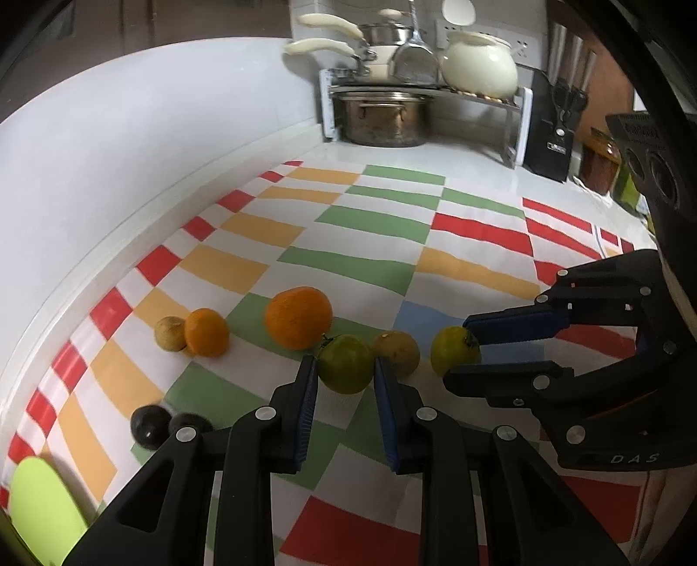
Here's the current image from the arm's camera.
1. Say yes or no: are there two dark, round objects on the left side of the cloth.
Yes, there are.
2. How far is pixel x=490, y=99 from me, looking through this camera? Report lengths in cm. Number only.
32.1
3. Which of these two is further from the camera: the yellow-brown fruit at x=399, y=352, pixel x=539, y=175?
pixel x=539, y=175
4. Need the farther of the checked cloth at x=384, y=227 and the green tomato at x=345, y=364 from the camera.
checked cloth
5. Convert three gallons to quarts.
Three gallons is equal to 12 quarts.
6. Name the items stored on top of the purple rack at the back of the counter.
The rack is white, not purple; it holds pots and utensils.
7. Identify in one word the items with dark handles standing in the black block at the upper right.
Knives
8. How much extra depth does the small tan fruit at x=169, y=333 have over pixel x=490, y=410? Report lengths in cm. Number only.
2.7
